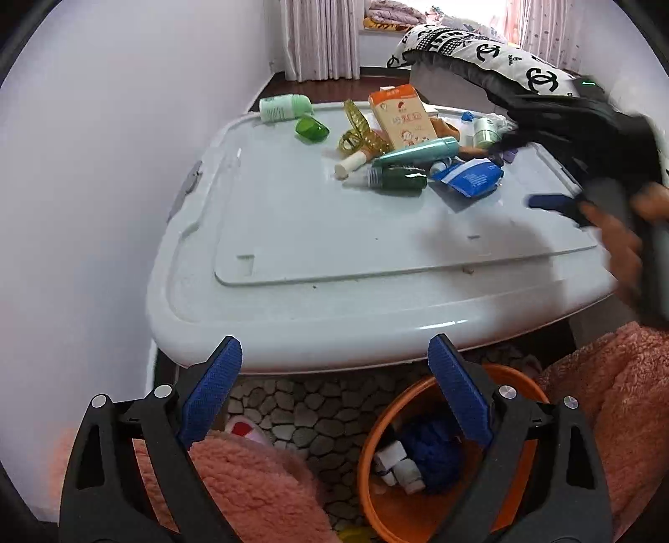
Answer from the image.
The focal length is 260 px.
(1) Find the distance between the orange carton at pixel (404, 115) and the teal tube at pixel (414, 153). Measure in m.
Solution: 0.066 m
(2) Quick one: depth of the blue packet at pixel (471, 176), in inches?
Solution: 9.8 in
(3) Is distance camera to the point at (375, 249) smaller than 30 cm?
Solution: yes
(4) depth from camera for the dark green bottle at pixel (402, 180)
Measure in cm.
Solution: 25.9 cm
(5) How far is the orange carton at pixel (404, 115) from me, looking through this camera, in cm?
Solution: 28.2 cm
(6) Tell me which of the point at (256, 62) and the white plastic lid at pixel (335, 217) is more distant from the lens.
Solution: the point at (256, 62)
